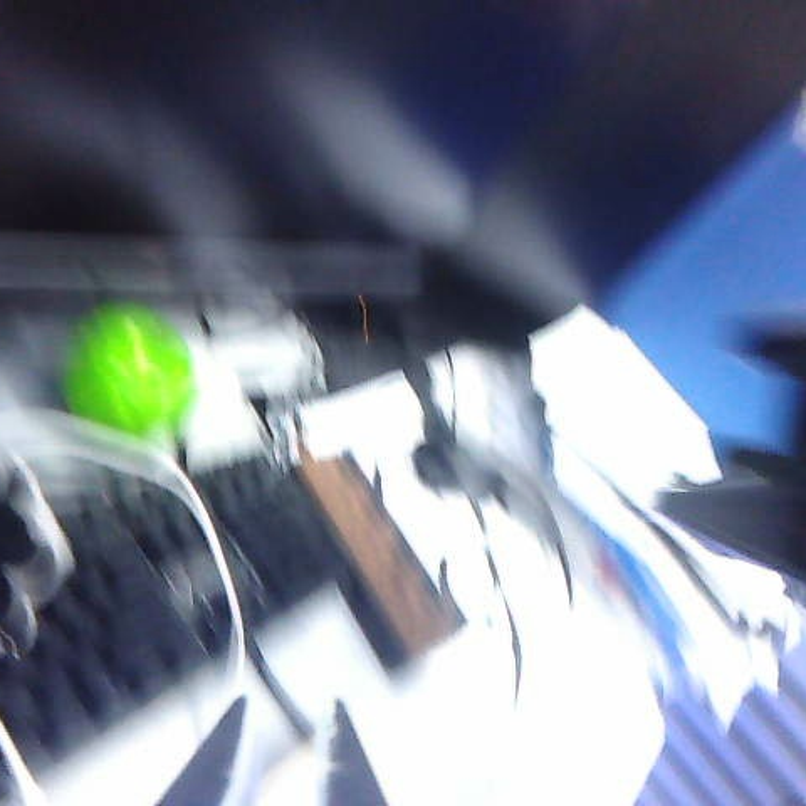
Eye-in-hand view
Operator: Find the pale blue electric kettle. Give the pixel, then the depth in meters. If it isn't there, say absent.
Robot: absent
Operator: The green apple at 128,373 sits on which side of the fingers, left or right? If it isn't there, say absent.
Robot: The answer is left.
